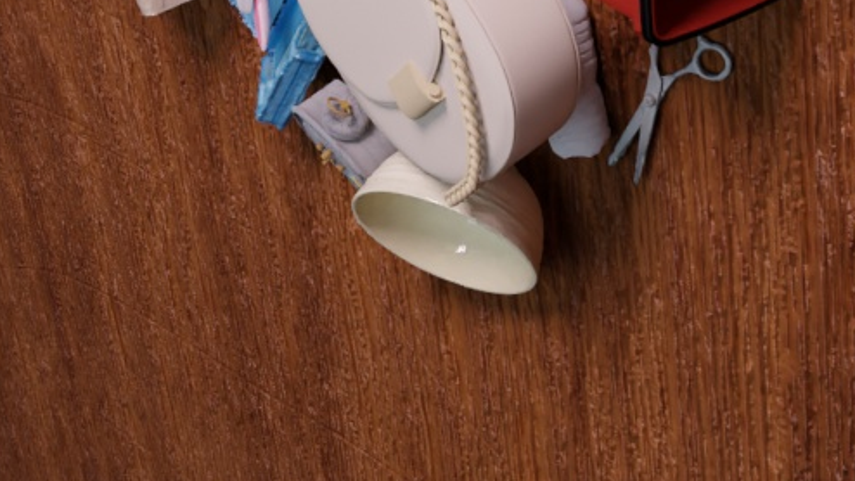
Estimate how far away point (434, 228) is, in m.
1.167
